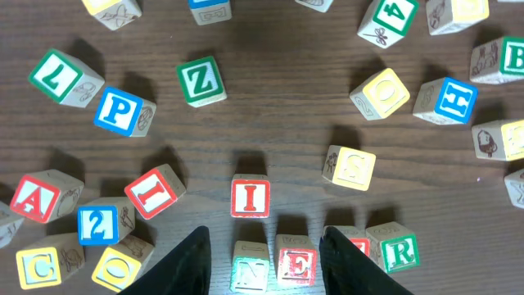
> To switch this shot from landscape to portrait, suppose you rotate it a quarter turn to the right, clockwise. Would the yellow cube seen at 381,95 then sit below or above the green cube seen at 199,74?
below
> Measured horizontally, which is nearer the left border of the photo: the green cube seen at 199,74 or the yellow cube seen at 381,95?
the green cube
